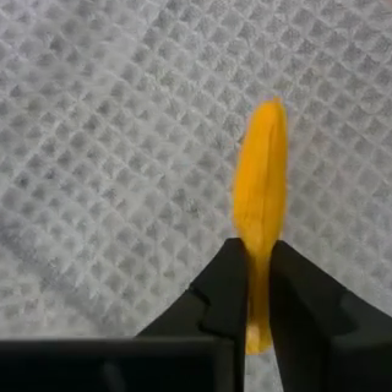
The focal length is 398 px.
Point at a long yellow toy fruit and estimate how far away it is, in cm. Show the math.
Position in the image: (259, 184)
Edges: (234, 225), (282, 226)
Apparent span = sqrt((282 - 234)**2 + (226 - 225)**2) = 48 px
Actual span ~ 1.3 cm
Depth = focal length * actual span / apparent span = 398 * 1.3 / 48 = 10.8 cm
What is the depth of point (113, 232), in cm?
13.8
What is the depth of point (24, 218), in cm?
14.0
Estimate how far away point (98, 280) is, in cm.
13.8
